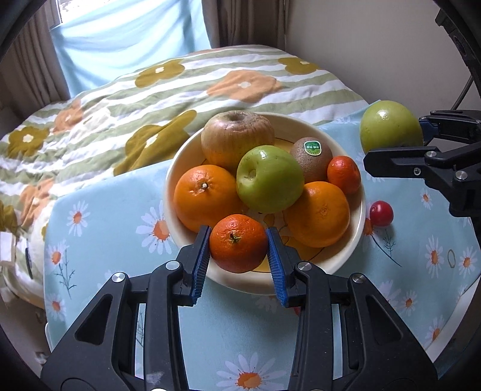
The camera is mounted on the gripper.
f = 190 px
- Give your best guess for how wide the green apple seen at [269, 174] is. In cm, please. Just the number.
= 5.1
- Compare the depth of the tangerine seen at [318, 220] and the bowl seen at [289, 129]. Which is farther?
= bowl
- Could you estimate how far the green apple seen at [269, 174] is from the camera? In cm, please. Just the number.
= 12.5
